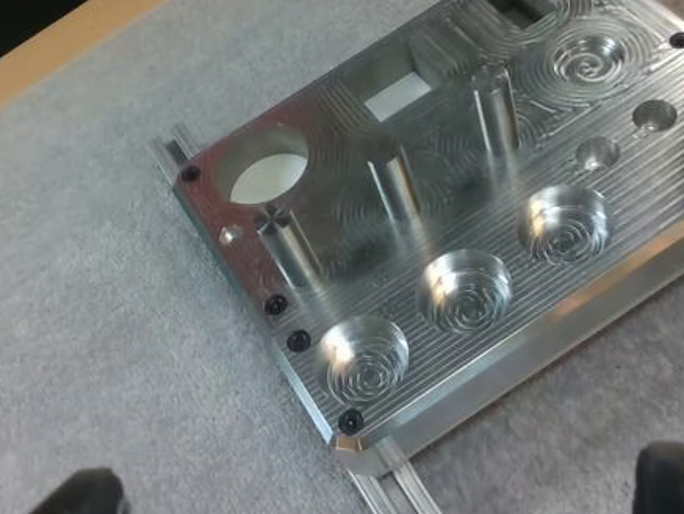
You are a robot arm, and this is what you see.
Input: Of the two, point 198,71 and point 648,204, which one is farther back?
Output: It would be point 198,71.
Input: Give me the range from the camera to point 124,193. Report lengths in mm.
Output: The camera is 561 millimeters from point 124,193.
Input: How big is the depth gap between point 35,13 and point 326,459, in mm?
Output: Just about 525 millimeters.
